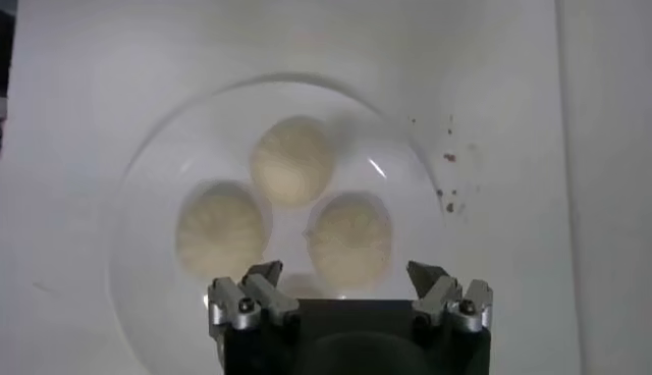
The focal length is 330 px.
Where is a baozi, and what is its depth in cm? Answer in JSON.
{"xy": [293, 161], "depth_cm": 33.5}
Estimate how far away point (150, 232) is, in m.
0.311
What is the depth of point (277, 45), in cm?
34.5
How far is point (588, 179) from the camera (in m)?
0.379
